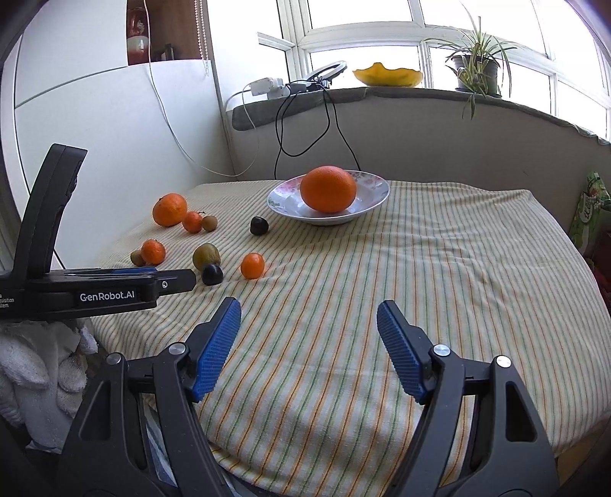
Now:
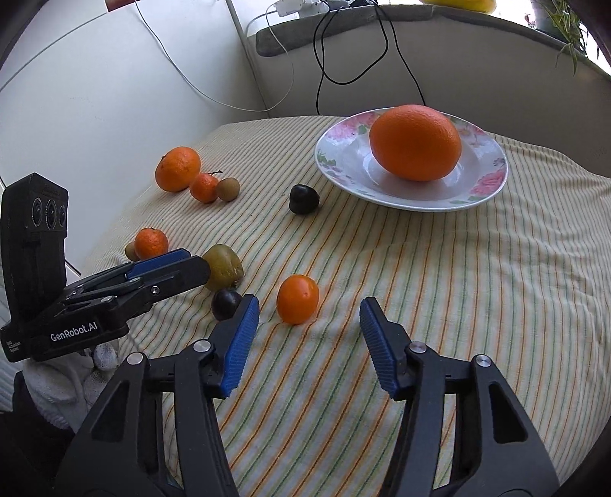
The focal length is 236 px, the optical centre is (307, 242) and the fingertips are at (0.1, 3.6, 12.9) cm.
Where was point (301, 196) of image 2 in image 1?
[257, 223]
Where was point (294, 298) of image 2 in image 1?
[250, 261]
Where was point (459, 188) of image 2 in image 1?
[356, 212]
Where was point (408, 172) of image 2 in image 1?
[323, 207]
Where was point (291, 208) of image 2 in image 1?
[251, 231]
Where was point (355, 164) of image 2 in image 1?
[292, 206]
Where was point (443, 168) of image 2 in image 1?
[345, 201]
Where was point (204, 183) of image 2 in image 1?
[193, 217]
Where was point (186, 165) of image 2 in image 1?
[178, 206]
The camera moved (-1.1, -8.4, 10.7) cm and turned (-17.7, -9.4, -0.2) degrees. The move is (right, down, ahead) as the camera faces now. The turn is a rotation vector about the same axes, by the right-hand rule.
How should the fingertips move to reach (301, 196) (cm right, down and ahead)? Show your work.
In image 1: (257, 223)
Lens distortion: small
Corrected for the turn = (257, 223) rotated by (17.7, 9.4, 0.2) degrees = (295, 146)
Disparity in y = 146 - 196 = -50 px
Pixels from centre = 146 - 242 = -96 px
Depth = (focal length · move down - pixels from centre · move ahead) / disparity = (236 · (-8.4) - (-96) · 10.7) / (-50) = (-1982.4 - (-1027.2)) / (-50) = -955.2 / (-50) = 19.1 cm
Right of the camera = (x - centre x) · depth / focal length = (301 - 307) · 19.1 / 236 = -0.5 cm
Down from the camera = (y - centre y) · depth / focal length = (196 - 242) · 19.1 / 236 = -3.7 cm
From the fingertips = (right, down, depth) - fingertips = (-0.5, -3.7, 19.1) - (0.1, 3.6, 12.9) = (-0.6, -7.3, 6.2) cm
Would closing now pinch that exact spot? no
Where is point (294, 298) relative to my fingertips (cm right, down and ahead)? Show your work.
In image 1: (250, 261)
Lens distortion: small
Corrected for the turn = (250, 261) rotated by (17.7, 9.4, 0.2) degrees = (289, 187)
Disparity in y = 187 - 298 = -111 px
Pixels from centre = 187 - 242 = -55 px
Depth = (focal length · move down - pixels from centre · move ahead) / disparity = (236 · (-8.4) - (-55) · 10.7) / (-111) = (-1982.4 - (-588.5)) / (-111) = -1393.9 / (-111) = 12.6 cm
Right of the camera = (x - centre x) · depth / focal length = (294 - 307) · 12.6 / 236 = -0.7 cm
Down from the camera = (y - centre y) · depth / focal length = (298 - 242) · 12.6 / 236 = 3.0 cm
From the fingertips = (right, down, depth) - fingertips = (-0.7, 3.0, 12.6) - (0.1, 3.6, 12.9) = (-0.8, -0.6, -0.3) cm
Would closing now pinch that exact spot? yes
